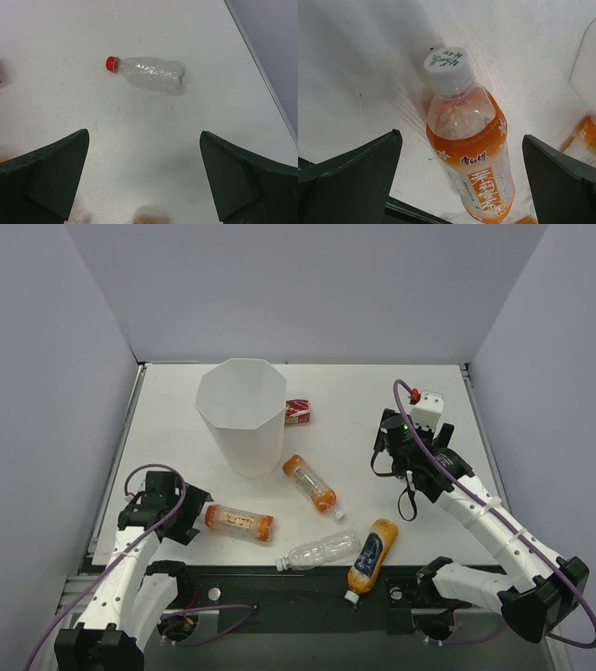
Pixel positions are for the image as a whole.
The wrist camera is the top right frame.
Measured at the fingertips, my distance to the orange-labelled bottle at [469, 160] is 2 cm.
